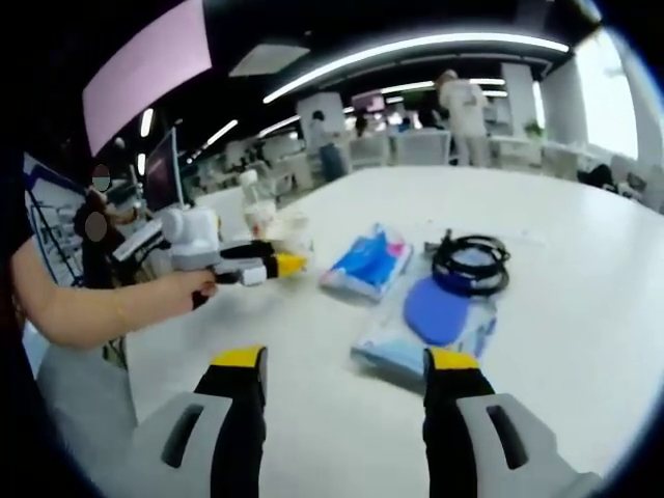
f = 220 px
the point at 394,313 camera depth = 22.7 cm
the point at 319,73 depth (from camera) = 331.7 cm
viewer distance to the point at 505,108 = 303.5 cm
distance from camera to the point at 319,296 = 29.5 cm
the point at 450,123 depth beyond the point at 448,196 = 139.9 cm
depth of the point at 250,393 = 6.5 cm
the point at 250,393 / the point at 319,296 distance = 23.1 cm
